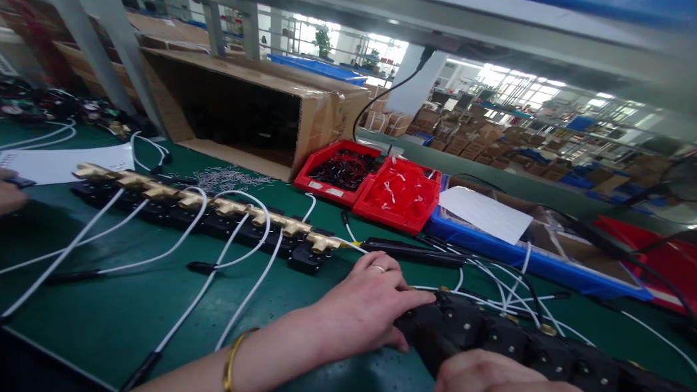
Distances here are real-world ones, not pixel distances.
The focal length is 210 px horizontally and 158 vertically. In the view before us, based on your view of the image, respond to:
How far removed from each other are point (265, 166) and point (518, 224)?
25.44 inches

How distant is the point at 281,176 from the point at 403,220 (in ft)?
1.121

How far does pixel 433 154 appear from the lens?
102.9cm

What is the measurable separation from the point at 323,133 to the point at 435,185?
31.6cm

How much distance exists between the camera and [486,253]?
44.5cm

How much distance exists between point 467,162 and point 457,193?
0.697 m

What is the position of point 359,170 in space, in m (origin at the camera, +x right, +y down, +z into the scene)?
(0.031, -0.091, 0.547)

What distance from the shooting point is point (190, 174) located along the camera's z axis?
0.493 meters

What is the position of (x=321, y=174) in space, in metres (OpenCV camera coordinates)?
(-0.064, -0.071, 0.507)

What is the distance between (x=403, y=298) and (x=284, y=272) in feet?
0.644

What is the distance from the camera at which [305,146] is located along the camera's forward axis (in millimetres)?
472

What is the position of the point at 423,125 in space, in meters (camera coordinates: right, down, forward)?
(1.329, -1.644, 3.545)

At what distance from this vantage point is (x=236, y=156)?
1.923ft

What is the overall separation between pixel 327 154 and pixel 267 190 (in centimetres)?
18.3

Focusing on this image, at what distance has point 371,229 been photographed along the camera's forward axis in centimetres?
45.3

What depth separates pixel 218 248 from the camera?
0.358m

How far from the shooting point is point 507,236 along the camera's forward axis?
0.404 metres

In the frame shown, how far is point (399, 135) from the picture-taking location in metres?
2.580
